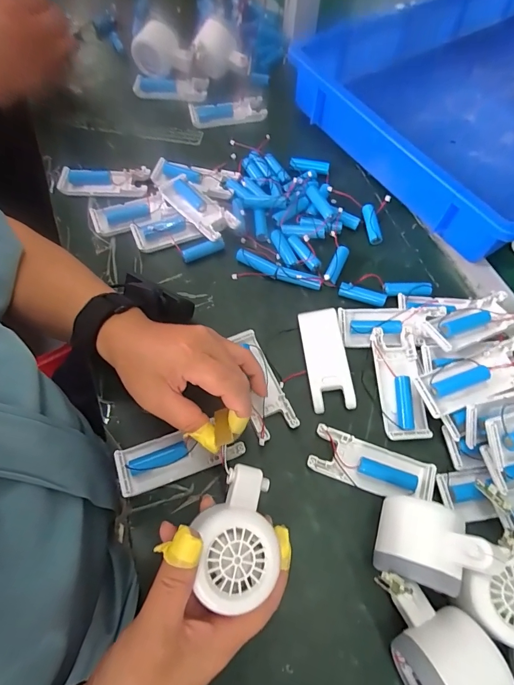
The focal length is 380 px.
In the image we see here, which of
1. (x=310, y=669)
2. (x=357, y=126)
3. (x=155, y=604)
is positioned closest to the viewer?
(x=155, y=604)

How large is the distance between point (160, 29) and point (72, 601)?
0.680 meters

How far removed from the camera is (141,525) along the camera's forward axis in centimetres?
30.9

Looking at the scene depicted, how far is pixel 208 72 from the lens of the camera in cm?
55.8

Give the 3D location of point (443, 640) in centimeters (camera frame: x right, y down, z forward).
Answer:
(12.3, 19.6, 24.5)

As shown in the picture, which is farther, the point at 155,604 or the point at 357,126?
the point at 357,126

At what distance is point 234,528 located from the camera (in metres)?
0.236

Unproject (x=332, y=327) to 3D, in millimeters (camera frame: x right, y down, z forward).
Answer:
(76, -15, 381)

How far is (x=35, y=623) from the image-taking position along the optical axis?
0.236m

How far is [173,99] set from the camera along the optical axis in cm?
55.8

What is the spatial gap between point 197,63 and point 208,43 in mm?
28

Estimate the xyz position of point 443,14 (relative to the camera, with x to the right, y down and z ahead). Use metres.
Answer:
(0.278, -0.488, 0.569)

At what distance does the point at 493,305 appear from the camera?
1.253ft

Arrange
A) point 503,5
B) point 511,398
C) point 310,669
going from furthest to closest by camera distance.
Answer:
point 503,5 → point 511,398 → point 310,669

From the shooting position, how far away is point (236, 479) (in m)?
0.266

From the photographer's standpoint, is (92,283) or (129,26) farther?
(129,26)

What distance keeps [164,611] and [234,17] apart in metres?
0.772

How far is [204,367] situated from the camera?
27.0 cm

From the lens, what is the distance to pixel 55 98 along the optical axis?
531 millimetres

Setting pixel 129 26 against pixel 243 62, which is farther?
pixel 129 26

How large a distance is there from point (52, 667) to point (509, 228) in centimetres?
50.2

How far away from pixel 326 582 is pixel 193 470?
138mm

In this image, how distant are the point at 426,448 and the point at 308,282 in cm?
20.2
